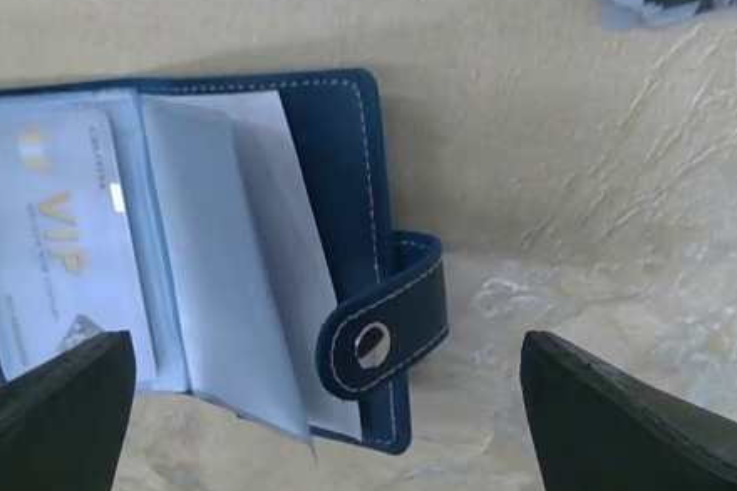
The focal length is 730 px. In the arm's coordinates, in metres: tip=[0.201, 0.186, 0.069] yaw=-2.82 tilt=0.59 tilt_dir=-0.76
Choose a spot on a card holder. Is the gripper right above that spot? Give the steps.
Card holder: at (386, 320)
Where the gripper would land: (324, 354)
Error right in the image ≈ 0.011 m
Error up in the image ≈ 0.007 m
Image right, in the arm's axes = (cos(yaw), sin(yaw)) = (cos(-2.82), sin(-2.82)) = (-0.949, -0.316)
Image up, in the arm's axes = (-sin(yaw), cos(yaw)) = (0.316, -0.949)
Move = error right × image right + error up × image up = 0.011 × (-0.949, -0.316) + 0.007 × (0.316, -0.949) = (-0.008, -0.010) m
New position = tip + move = (0.201, 0.186) + (-0.008, -0.010) = (0.193, 0.176) m
Length of the move = √((-0.008)² + (-0.010)²) = 0.013 m
Lined up (within 0.02 m)? 0.013 < 0.02, so yes
